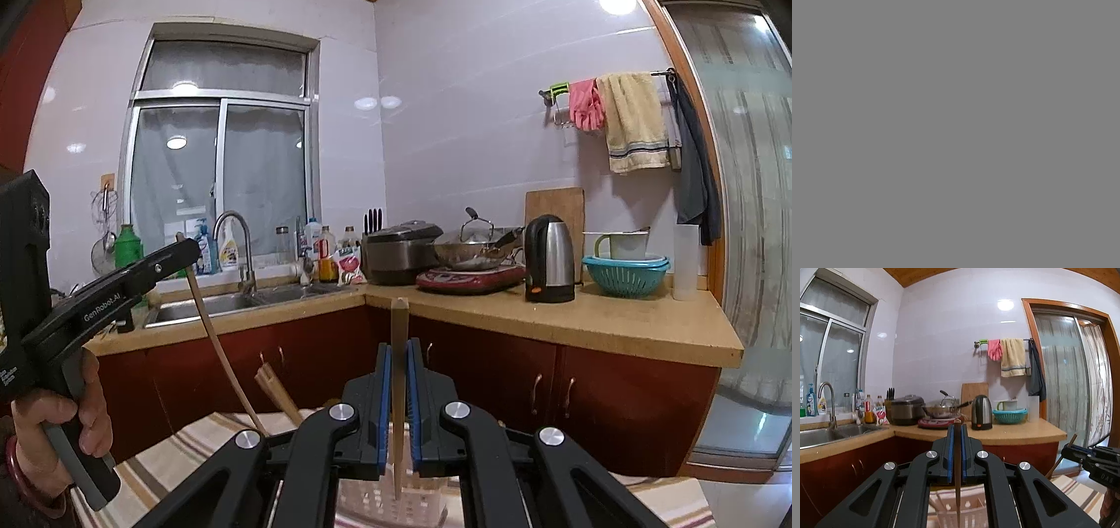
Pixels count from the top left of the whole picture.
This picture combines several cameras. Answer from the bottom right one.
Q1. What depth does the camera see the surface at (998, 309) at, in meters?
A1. approximately 1.203 meters

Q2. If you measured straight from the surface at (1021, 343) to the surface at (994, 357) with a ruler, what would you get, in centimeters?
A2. approximately 30.6 centimeters

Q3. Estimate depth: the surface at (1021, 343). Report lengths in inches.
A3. approximately 42.4 inches

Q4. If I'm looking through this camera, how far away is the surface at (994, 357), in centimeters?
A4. approximately 111.3 centimeters

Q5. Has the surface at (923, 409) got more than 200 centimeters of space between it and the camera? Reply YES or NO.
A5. NO

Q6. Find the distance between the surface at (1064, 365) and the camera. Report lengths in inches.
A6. approximately 48.0 inches

